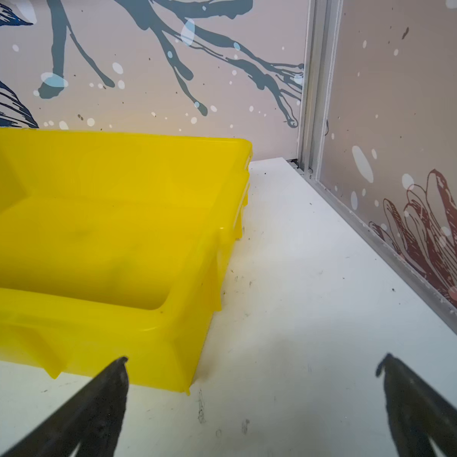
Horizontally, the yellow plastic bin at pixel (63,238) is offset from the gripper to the left.
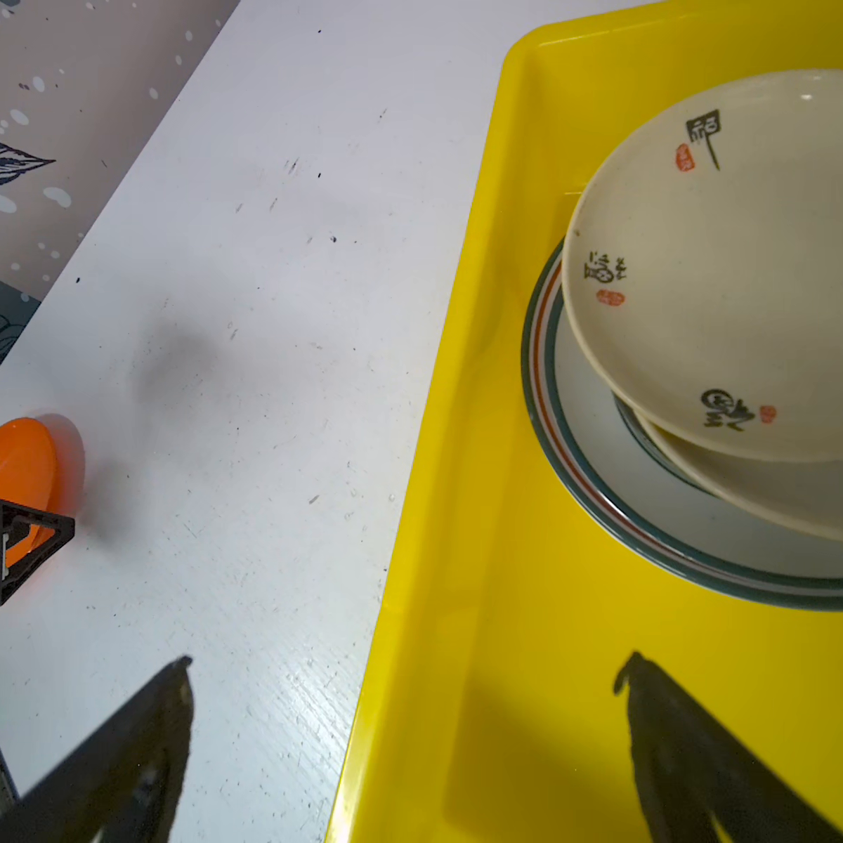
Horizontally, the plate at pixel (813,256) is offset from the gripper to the right.
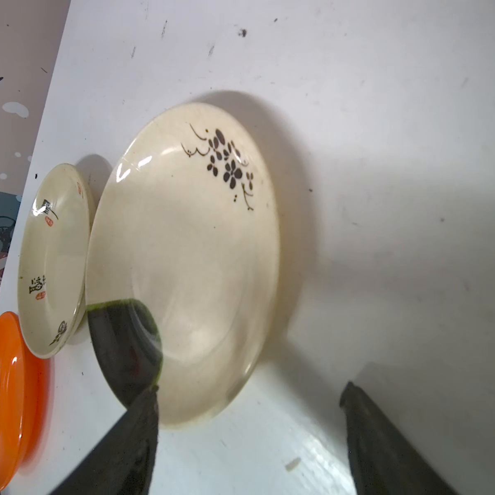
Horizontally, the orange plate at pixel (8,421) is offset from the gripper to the left.
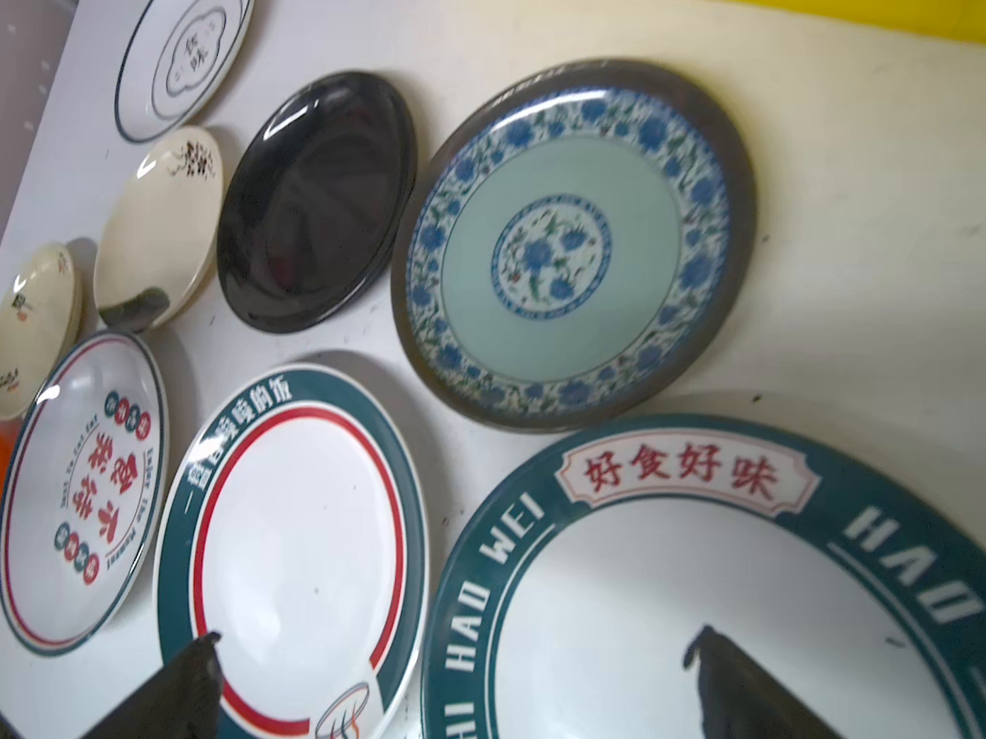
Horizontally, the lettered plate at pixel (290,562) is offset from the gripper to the left.
